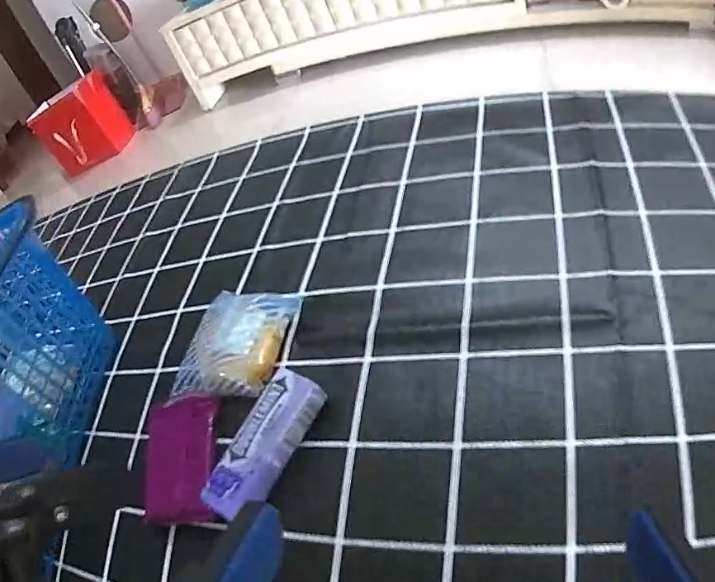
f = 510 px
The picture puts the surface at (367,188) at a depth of thirty-five centimetres.
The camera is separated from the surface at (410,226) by thirty-one centimetres.
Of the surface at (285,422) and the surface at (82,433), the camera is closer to the surface at (285,422).
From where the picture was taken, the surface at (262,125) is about one hundred forty-seven centimetres away.
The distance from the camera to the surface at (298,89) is one hundred fifty-four centimetres.
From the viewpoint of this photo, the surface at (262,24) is one hundred forty-five centimetres away.
